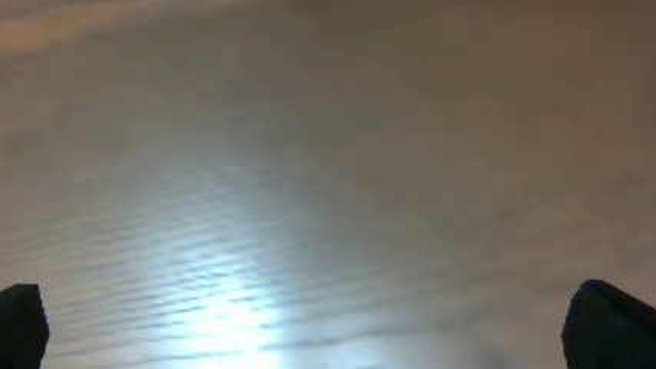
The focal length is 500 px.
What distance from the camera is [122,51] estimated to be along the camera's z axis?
207mm

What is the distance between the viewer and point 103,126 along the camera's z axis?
215mm

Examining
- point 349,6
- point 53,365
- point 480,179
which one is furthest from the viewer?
point 480,179

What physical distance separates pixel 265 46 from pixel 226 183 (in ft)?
0.208

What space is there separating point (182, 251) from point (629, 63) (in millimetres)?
209

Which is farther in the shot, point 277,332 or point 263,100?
point 277,332

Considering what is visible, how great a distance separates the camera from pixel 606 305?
0.275 feet

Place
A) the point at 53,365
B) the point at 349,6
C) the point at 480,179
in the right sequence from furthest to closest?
the point at 480,179 > the point at 349,6 > the point at 53,365

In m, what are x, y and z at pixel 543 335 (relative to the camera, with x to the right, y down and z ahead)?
(0.040, 0.028, 0.099)

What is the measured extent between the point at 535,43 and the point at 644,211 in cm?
8.8

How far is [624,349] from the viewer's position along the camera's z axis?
0.256 ft

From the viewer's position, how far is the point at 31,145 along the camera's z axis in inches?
8.54

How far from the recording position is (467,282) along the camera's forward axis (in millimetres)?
238

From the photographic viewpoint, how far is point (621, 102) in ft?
0.713

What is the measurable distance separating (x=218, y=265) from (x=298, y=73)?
0.097 m

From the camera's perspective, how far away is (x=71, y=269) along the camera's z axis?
234 mm

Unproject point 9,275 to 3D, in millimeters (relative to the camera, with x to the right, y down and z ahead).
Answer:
(-157, 46, 234)

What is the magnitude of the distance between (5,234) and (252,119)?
13.5 centimetres

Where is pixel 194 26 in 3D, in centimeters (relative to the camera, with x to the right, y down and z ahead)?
(-5.7, -6.7, 20.4)

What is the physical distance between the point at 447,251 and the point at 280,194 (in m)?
0.080

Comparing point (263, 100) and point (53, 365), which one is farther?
point (263, 100)

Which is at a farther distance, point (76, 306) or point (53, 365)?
point (76, 306)

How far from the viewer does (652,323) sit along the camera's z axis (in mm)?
78
